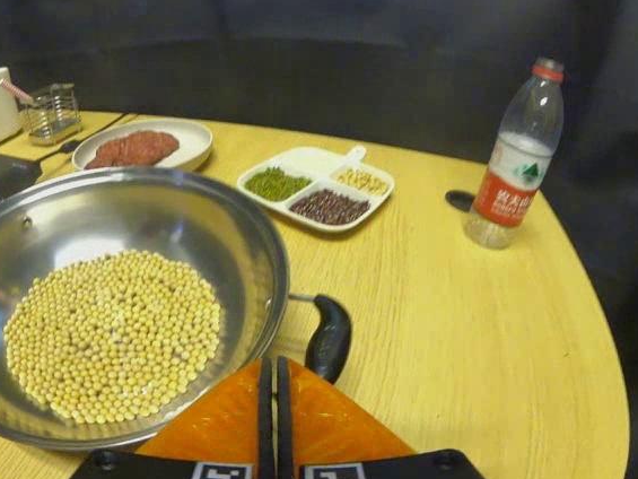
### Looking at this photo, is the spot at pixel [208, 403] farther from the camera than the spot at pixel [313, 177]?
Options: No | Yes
No

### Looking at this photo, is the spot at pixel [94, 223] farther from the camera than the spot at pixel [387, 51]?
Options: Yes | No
No

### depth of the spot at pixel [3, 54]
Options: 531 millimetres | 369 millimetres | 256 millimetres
531 millimetres

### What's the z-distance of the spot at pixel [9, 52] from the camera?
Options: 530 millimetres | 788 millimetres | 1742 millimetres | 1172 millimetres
530 millimetres

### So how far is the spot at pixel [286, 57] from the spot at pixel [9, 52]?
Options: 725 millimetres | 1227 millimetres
725 millimetres

